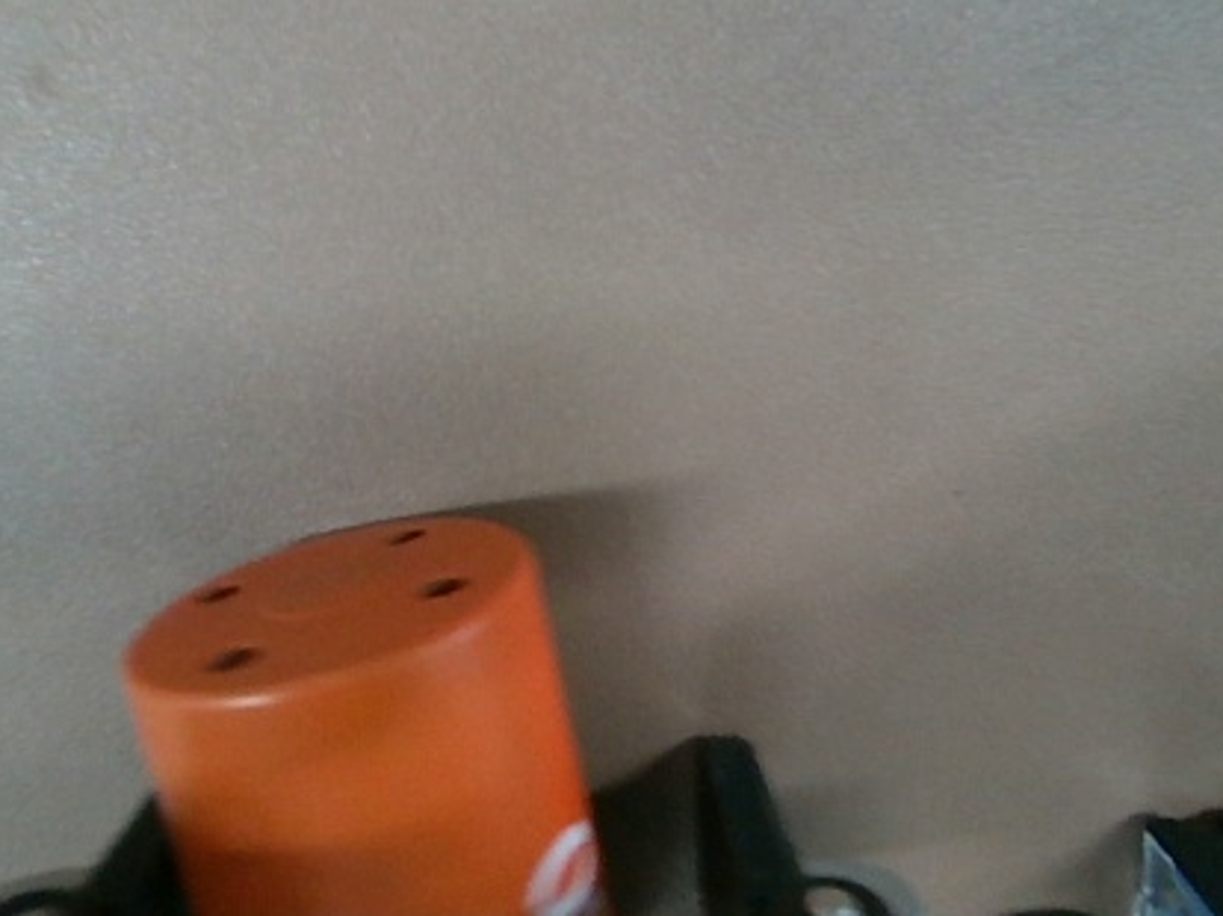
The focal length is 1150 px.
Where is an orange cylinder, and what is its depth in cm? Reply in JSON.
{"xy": [350, 716], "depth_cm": 10.4}
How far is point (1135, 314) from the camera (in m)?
0.14
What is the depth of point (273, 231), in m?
0.14
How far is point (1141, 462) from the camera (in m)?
0.14
